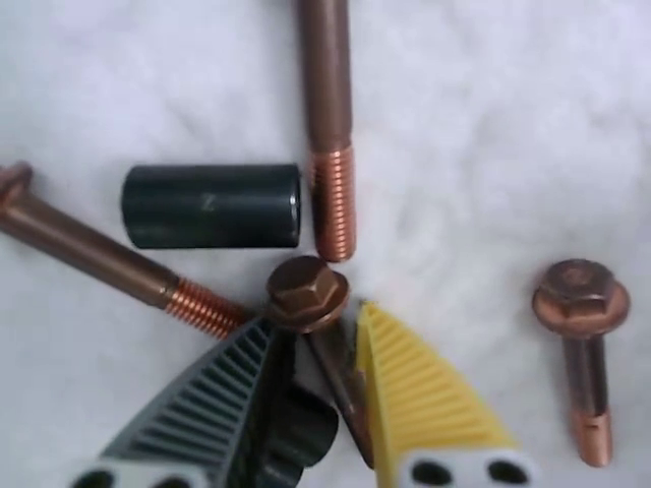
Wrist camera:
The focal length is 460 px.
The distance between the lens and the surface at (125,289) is 10.5 centimeters.
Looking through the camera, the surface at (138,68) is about 9.3 centimeters away.
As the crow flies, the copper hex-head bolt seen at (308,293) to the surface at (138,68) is 5.8 centimeters.
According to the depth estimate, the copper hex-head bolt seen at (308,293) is 10.2 centimeters from the camera.
